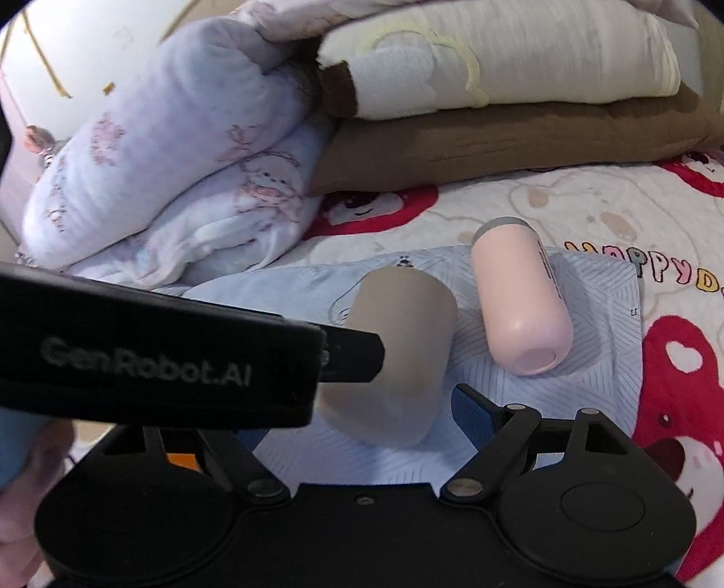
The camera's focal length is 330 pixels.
is the camera less than 450 mm away from pixel [413, 284]

Yes

Which one is closer up, pixel [135, 144] or pixel [287, 252]?

Pixel [135, 144]

What's the range from the camera to pixel [321, 229] in mm?

Around 474 mm

Which sits in front relative to the camera, pixel [590, 82] or pixel [519, 333]?

Pixel [519, 333]

Estimate the distance from the camera to pixel [381, 288]. Use mm.

Around 203 mm

